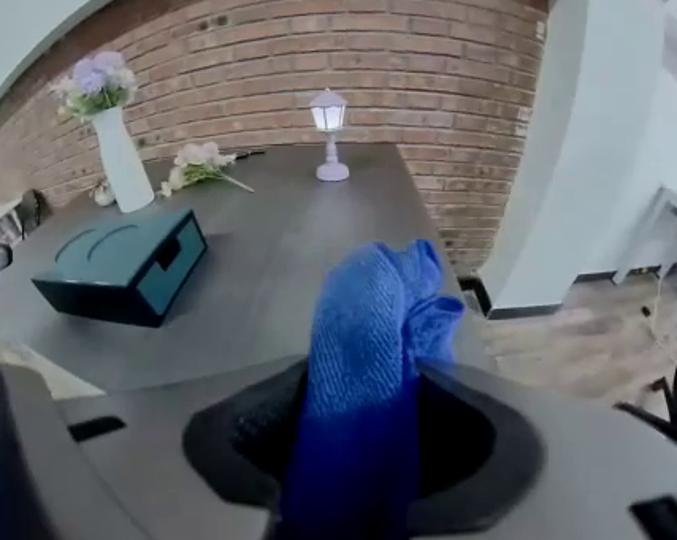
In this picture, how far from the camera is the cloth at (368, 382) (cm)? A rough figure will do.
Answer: approx. 8 centimetres
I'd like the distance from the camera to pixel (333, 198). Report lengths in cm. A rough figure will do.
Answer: approx. 43 centimetres
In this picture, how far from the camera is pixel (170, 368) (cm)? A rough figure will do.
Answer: approx. 20 centimetres
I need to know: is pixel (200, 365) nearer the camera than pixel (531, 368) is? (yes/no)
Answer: yes
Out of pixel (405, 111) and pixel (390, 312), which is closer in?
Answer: pixel (390, 312)
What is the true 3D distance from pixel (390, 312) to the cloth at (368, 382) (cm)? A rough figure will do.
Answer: approx. 3 centimetres
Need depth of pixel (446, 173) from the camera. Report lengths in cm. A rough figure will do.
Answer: approx. 78 centimetres
